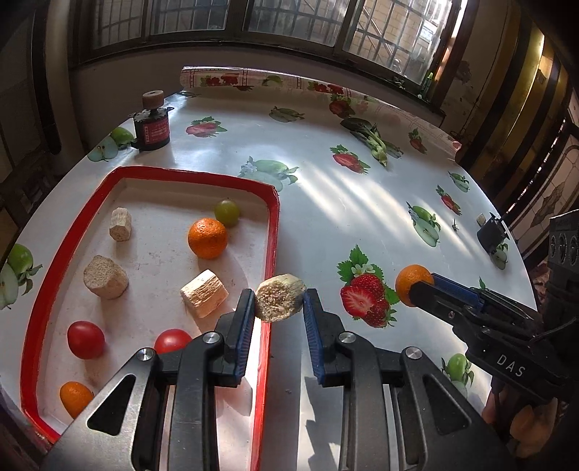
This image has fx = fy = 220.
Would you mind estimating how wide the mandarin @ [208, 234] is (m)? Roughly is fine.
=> 0.03 meters
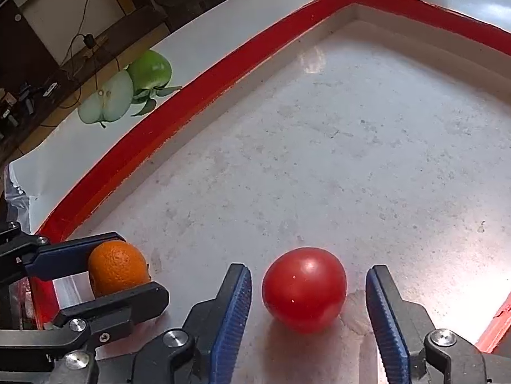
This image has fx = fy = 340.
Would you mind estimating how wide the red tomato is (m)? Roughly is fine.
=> 0.03 meters
